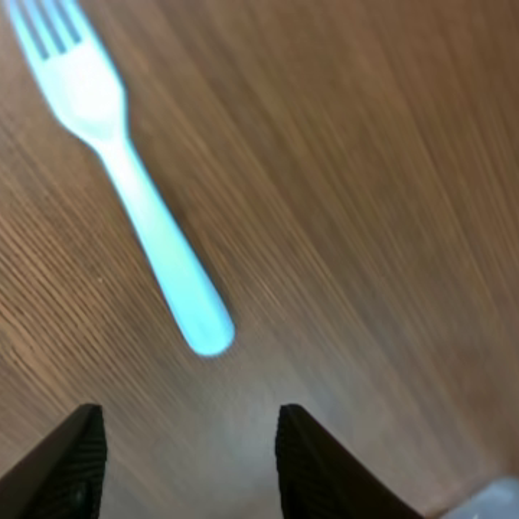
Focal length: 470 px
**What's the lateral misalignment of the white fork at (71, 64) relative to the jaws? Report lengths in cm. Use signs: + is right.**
-4.3

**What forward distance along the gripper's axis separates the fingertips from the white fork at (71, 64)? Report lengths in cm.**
10.8

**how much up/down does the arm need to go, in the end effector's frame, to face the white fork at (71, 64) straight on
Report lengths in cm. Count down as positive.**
-6.2

